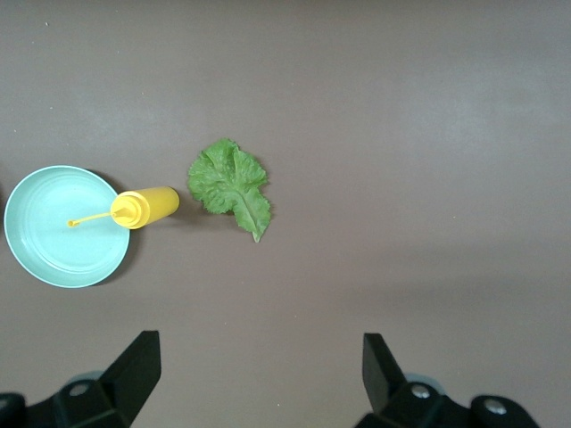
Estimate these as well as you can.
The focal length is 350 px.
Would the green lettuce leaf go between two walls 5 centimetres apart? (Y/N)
N.

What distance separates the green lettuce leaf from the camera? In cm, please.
54.9

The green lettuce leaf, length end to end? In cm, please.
14.4

